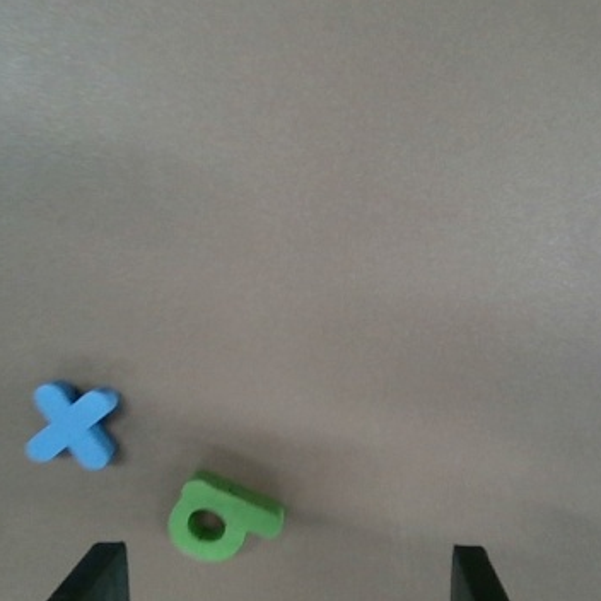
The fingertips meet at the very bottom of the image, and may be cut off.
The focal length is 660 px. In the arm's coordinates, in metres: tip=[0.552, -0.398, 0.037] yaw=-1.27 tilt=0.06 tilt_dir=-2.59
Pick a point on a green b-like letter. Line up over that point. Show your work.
Green b-like letter: pixel (215, 513)
Going straight down, the gripper lands at: (294, 518)
Gap right in the picture ≈ -0.024 m
Gap up in the picture ≈ 0.003 m
Picture right, in the arm's axes = (cos(yaw), sin(yaw)) = (cos(-1.27), sin(-1.27)) = (0.296, -0.955)
Picture up, in the arm's axes = (-sin(yaw), cos(yaw)) = (0.955, 0.296)
Move = gap right · picture right + gap up · picture up = -0.024 · (0.296, -0.955) + 0.003 · (0.955, 0.296) = (-0.004, 0.024) m
New position = tip + move = (0.552, -0.398) + (-0.004, 0.024) = (0.548, -0.374) m
Length of the move = √((-0.004)² + 0.024²) = 0.024 m
Lined up before the move (within 0.02 m)? 0.024 ≥ 0.02, so no
